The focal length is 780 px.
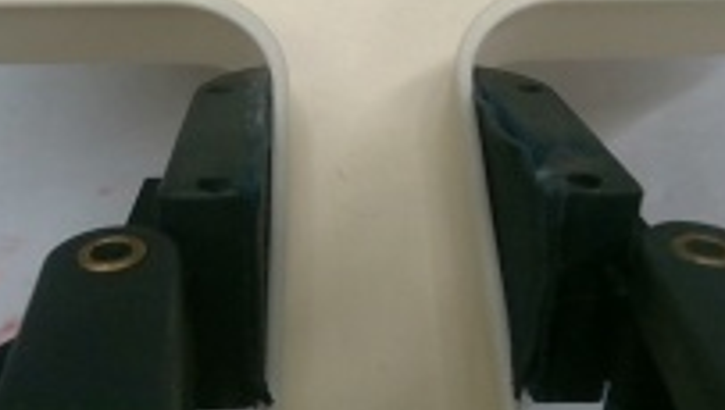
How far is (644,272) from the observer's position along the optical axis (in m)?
0.071

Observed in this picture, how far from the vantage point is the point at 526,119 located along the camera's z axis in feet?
0.286

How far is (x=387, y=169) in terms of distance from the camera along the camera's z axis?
10.5 centimetres

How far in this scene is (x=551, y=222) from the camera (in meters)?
0.074

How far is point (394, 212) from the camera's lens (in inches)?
4.06

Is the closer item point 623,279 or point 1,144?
point 623,279

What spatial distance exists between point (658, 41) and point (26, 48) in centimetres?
8.7

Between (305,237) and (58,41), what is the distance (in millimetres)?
42

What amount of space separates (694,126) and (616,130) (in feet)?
0.053

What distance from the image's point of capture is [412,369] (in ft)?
0.316

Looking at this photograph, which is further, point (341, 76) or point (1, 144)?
point (1, 144)

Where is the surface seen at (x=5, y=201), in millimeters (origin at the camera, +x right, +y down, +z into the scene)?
(-82, -1, 172)

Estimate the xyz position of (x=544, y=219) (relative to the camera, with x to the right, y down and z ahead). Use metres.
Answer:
(0.017, 0.001, 0.075)

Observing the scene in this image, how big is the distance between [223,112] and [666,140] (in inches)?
4.36

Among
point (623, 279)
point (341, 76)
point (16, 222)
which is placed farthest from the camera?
point (16, 222)

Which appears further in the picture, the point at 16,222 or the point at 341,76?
the point at 16,222

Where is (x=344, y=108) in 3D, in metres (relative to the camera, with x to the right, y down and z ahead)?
(-0.003, -0.014, 0.109)

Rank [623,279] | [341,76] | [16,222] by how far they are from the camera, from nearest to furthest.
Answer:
[623,279] → [341,76] → [16,222]

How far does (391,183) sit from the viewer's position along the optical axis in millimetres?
104

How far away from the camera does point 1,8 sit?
0.303 feet

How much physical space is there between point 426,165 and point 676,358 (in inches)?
1.88

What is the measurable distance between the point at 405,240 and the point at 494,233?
0.60 inches

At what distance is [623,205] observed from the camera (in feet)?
0.241
